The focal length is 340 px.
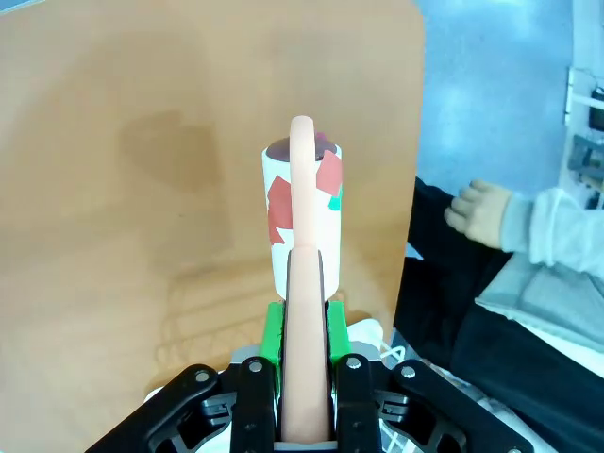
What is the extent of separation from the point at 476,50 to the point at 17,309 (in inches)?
74.47

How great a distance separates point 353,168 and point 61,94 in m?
0.261

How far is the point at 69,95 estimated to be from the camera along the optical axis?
0.609ft

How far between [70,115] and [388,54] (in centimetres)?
27.8

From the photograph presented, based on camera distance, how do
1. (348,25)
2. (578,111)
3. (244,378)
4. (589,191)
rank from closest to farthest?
(244,378), (348,25), (578,111), (589,191)

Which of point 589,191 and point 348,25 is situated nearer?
point 348,25

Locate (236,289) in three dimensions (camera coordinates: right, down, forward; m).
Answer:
(-0.062, 0.055, 0.320)

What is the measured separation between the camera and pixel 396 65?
29.9 centimetres

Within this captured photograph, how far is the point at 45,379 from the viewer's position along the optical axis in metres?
0.254

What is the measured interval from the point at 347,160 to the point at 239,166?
0.106 m

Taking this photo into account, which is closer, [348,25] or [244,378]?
[244,378]

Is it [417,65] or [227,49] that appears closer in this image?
[227,49]

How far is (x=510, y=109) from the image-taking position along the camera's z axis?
5.599 feet

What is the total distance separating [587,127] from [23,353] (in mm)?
3643

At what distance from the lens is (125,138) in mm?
219

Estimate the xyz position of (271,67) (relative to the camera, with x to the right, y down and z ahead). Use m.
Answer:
(-0.024, -0.130, 0.249)

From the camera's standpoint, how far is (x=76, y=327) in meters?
0.254

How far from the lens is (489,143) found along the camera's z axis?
5.684 feet

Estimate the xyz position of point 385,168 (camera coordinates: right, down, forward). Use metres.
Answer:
(0.087, -0.065, 0.343)

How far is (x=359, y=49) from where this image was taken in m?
0.275

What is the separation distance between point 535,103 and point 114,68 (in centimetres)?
248.2

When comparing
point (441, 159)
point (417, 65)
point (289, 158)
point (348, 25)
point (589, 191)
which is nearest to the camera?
point (289, 158)

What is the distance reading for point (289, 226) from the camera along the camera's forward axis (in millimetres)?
160
